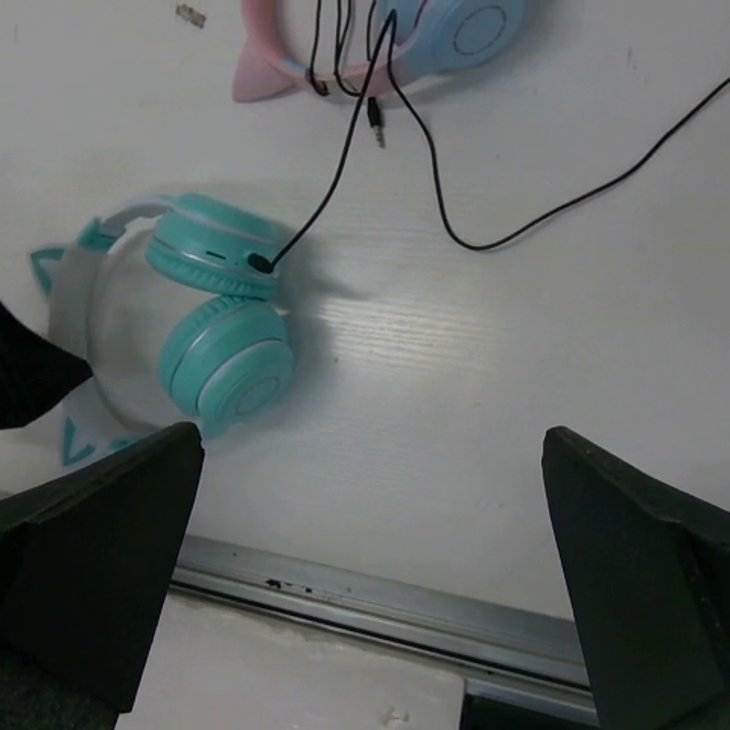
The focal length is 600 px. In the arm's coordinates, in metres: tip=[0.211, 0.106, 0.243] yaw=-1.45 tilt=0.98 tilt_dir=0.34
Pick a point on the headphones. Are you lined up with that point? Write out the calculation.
Headphones: at (441, 34)
Going straight down, the gripper lands at: (503, 417)
Error right in the picture: about -0.021 m
Error up in the picture: about 0.213 m
Picture right, in the arm's axes = (cos(yaw), sin(yaw)) = (cos(-1.45), sin(-1.45)) = (0.121, -0.993)
Picture up, in the arm's axes = (-sin(yaw), cos(yaw)) = (0.993, 0.121)
Move = error right * picture right + error up * picture up = -0.021 * (0.121, -0.993) + 0.213 * (0.993, 0.121) = (0.209, 0.047) m
New position = tip + move = (0.211, 0.106) + (0.209, 0.047) = (0.420, 0.153) m
Distance to move = sqrt(0.209^2 + 0.047^2) = 0.214 m
Lined up (within 0.02 m)? 0.214 >= 0.02, so no
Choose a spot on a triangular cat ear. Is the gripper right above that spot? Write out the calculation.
Triangular cat ear: at (259, 82)
Going straight down, the gripper lands at: (503, 417)
Error right in the picture: about -0.162 m
Error up in the picture: about 0.231 m
Picture right, in the arm's axes = (cos(yaw), sin(yaw)) = (cos(-1.45), sin(-1.45)) = (0.121, -0.993)
Picture up, in the arm's axes = (-sin(yaw), cos(yaw)) = (0.993, 0.121)
Move = error right * picture right + error up * picture up = -0.162 * (0.121, -0.993) + 0.231 * (0.993, 0.121) = (0.210, 0.189) m
New position = tip + move = (0.211, 0.106) + (0.210, 0.189) = (0.421, 0.295) m
Distance to move = sqrt(0.210^2 + 0.189^2) = 0.283 m
Lined up (within 0.02 m)? 0.283 >= 0.02, so no
